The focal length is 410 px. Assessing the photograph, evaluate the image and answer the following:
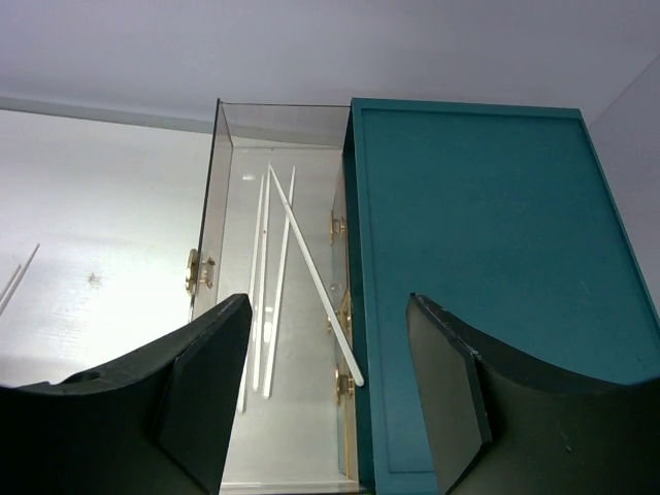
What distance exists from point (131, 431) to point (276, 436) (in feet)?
1.45

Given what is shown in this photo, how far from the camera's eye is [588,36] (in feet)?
1.56

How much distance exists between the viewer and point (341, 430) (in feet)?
1.47

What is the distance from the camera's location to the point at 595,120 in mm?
584

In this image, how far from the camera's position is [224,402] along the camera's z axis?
0.378 ft

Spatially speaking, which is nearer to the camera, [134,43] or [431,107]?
[431,107]

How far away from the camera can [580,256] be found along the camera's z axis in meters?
0.33

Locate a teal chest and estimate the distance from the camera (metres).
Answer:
[485,268], 0.318 metres

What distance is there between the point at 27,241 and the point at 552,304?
0.62 m

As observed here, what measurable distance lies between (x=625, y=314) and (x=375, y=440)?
0.22m

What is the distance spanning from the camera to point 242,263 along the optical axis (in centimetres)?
55.0

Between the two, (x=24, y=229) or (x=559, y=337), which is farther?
(x=24, y=229)

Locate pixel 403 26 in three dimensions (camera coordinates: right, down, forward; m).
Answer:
(0.093, -0.264, 0.485)

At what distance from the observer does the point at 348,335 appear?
39.6cm

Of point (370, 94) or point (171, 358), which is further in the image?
point (370, 94)

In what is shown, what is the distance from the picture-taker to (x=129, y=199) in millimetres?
577

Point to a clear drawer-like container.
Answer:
[211, 206]

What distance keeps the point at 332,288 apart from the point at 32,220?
421 millimetres

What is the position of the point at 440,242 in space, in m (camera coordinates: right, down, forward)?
(0.091, -0.002, 0.325)
